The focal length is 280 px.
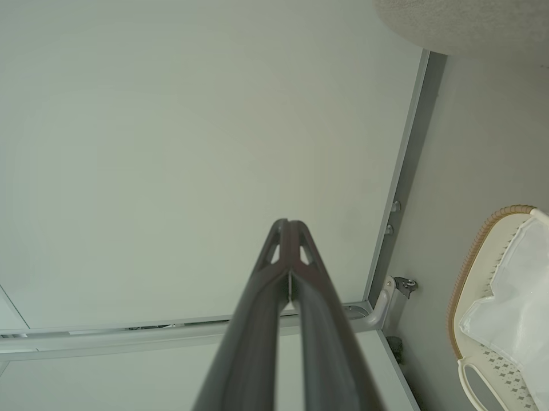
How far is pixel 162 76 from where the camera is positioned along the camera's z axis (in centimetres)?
59.7

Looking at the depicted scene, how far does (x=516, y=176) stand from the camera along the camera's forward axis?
484mm

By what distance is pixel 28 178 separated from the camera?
64.7 cm

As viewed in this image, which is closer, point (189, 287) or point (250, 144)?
point (250, 144)

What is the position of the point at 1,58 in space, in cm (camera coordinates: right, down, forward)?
(-53.6, -28.9, 52.9)

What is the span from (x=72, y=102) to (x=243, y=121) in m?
0.363

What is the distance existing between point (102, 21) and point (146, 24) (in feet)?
0.263

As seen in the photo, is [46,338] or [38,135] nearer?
[38,135]

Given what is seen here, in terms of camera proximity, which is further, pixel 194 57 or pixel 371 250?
pixel 371 250

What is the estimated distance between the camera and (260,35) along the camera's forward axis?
22.79 inches

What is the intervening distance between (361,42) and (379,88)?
111 millimetres

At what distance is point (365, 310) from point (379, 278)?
0.405 ft

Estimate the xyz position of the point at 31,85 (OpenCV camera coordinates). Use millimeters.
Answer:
(-496, -245, 560)

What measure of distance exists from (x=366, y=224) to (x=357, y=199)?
0.325 ft

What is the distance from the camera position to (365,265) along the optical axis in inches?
36.83

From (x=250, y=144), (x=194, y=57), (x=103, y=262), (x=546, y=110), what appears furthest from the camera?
(x=103, y=262)

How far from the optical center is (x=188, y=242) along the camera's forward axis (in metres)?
0.804

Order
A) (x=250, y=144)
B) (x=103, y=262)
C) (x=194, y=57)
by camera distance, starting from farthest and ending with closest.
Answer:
(x=103, y=262) → (x=250, y=144) → (x=194, y=57)

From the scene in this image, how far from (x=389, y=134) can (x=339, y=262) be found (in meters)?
0.429

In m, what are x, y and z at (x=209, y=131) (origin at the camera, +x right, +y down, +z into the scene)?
(-0.153, -0.175, 0.667)

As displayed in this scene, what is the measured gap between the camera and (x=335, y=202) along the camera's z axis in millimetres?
798

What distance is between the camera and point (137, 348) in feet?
2.773

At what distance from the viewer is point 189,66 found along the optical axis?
1.955ft
